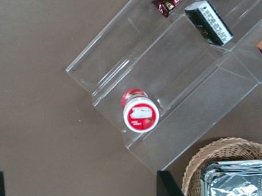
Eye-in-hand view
TCP advance needed to reach the red-bodied bottle at pixel (x=141, y=112) - 24.6 cm.
sideways alignment to the red-bodied bottle at pixel (x=141, y=112) - Right by 7.5 cm.
